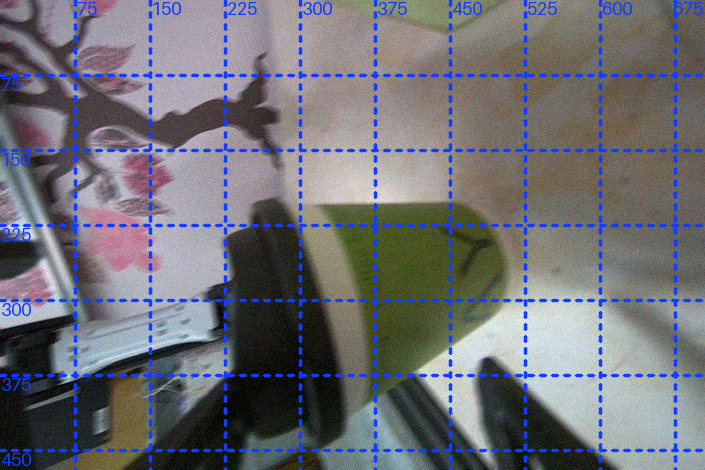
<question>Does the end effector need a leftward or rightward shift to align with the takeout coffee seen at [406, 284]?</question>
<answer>Right, I think.</answer>
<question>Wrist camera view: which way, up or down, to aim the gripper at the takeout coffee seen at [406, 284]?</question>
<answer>Up, as the camera sees it.</answer>
